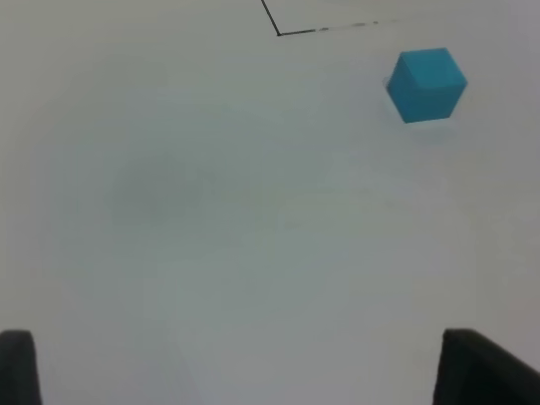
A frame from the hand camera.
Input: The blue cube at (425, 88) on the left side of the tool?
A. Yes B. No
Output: B
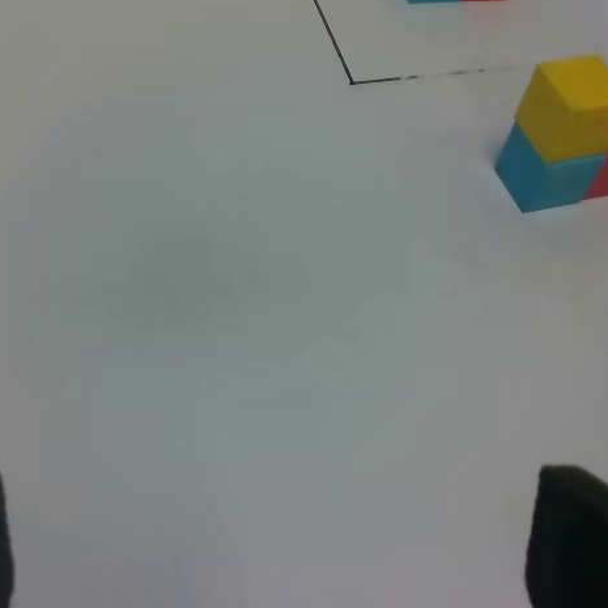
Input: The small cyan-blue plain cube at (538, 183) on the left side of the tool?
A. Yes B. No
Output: B
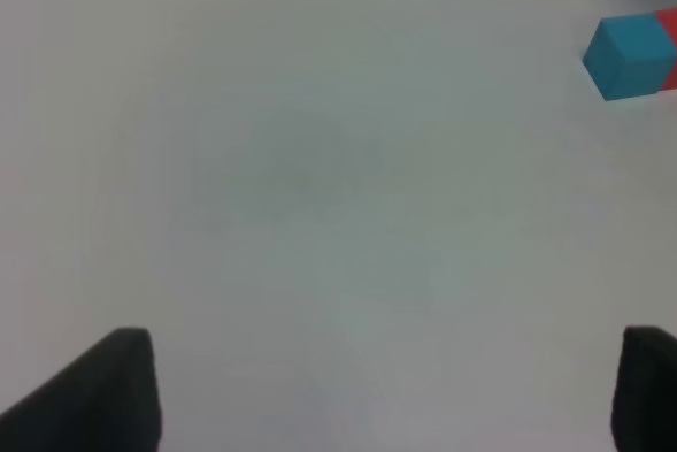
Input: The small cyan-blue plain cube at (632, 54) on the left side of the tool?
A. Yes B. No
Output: B
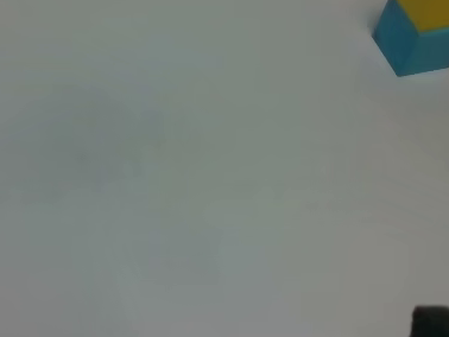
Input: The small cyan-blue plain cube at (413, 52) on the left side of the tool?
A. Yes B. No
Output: B
